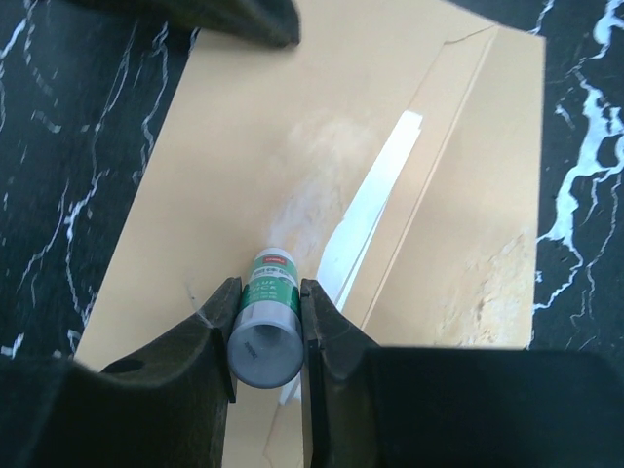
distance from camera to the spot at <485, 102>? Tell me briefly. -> Maybe 6.8 inches.
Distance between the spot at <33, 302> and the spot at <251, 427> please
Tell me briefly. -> About 4.4 inches, straight-line.
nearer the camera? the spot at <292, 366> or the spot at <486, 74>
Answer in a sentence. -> Pretty sure it's the spot at <292, 366>.
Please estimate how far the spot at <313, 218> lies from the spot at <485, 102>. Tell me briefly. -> 3.3 inches or so.
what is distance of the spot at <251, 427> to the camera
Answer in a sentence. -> The camera is 7.3 inches from the spot at <251, 427>.
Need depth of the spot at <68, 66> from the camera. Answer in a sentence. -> It's 6.7 inches away.
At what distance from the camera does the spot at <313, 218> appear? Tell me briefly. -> Close to 6.9 inches.
